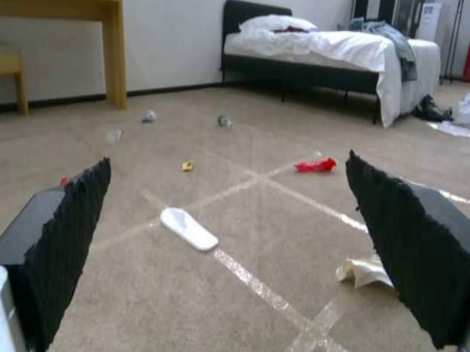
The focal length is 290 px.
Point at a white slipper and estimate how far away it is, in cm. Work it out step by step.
Position in the image: (189, 229)
Opposite edges: (181, 239), (195, 219)
Size in the image = √((195 − 181)² + (239 − 219)²) = 24 px
Real size ≈ 9.4 cm
Depth = focal length × real size / size in the image = 290 × 9.4 / 24 = 113.6 cm
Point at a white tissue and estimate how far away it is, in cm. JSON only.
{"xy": [365, 271], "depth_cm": 83.8}
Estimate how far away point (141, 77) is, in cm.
314.4
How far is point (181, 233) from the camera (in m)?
1.043
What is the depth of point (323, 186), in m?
1.438
